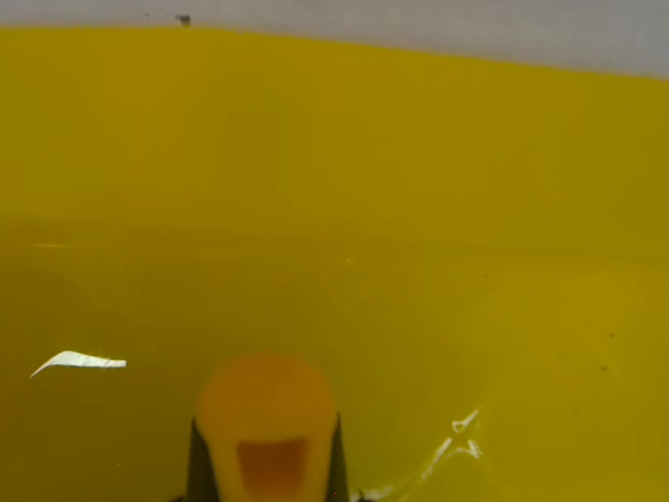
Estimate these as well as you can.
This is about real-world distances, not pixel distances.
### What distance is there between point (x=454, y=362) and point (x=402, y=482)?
2.6 cm

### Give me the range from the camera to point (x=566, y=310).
12.9 cm

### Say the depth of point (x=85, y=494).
10.5 cm

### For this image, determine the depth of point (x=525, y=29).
13.7 cm

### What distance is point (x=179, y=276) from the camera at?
10.8 cm

